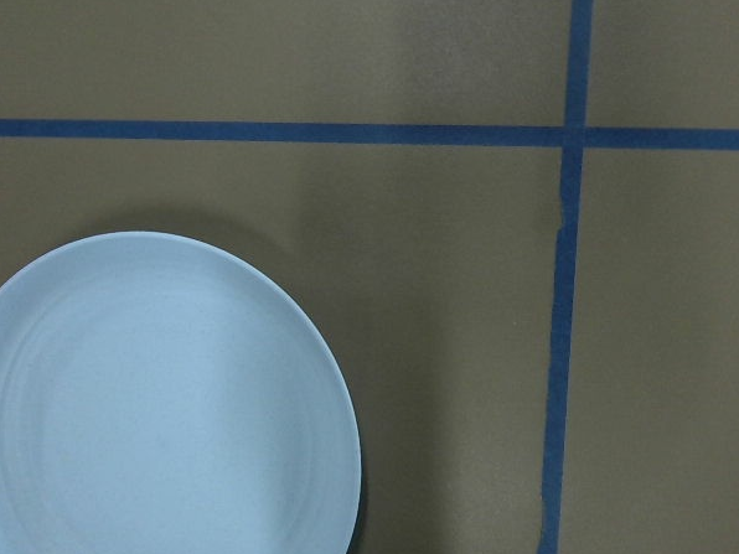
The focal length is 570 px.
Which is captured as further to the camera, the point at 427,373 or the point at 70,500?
the point at 70,500

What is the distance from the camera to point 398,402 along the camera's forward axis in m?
0.30

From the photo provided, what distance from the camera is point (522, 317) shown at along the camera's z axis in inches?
11.28

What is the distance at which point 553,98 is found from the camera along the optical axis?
0.926 feet

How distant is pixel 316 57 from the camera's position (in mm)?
298

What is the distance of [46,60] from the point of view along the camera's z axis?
12.56 inches

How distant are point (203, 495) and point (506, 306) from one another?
18.7 centimetres

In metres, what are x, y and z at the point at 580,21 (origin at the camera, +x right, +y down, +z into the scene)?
(0.103, -0.125, 0.280)

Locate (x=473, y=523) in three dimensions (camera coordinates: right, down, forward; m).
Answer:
(0.053, 0.126, 0.292)

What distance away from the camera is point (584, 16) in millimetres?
280

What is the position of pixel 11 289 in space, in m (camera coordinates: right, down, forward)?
(-0.184, 0.006, 0.296)

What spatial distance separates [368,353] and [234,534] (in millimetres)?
119

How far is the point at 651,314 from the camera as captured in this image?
27.8 cm

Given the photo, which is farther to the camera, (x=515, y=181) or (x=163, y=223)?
(x=163, y=223)

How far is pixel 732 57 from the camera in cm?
27.1

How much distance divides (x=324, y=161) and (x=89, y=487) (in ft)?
0.71

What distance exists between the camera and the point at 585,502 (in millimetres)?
284

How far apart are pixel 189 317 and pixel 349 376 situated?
0.295ft

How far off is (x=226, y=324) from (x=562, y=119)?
199 mm

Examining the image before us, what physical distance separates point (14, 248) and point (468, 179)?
0.26 metres
